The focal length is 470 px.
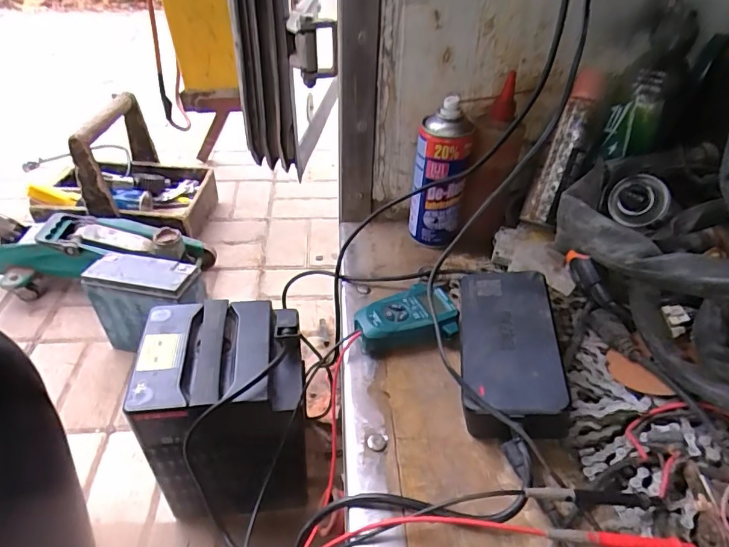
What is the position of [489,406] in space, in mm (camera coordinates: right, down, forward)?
(101, 108, 385)

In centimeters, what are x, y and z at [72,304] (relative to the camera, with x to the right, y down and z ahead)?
(-60.5, 6.4, 98.4)

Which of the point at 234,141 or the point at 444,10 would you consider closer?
the point at 444,10

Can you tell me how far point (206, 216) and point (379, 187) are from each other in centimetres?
68.9

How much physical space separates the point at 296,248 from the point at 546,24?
2.535 ft

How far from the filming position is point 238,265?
1.09 m

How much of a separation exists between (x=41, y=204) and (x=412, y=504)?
108.0cm

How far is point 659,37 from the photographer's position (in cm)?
52.3

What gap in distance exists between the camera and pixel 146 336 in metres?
0.56

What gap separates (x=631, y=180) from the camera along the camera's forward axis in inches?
18.02

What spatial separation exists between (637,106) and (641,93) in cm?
1.5

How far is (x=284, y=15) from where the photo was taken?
69.2 centimetres

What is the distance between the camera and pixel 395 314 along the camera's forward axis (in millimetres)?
489

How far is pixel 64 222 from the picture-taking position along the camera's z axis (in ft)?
3.17

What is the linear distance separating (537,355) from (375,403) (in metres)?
0.15

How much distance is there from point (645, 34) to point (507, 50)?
152 millimetres

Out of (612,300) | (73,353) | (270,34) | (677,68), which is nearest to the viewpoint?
(612,300)

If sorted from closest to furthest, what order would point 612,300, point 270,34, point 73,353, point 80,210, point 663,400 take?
point 663,400
point 612,300
point 270,34
point 73,353
point 80,210

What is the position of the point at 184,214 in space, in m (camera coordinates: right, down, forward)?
(-0.437, -0.144, 1.154)

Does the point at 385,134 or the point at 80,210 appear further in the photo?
the point at 80,210

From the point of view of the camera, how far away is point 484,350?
1.417 ft

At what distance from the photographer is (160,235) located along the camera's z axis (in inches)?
38.32

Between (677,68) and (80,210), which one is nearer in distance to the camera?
(677,68)
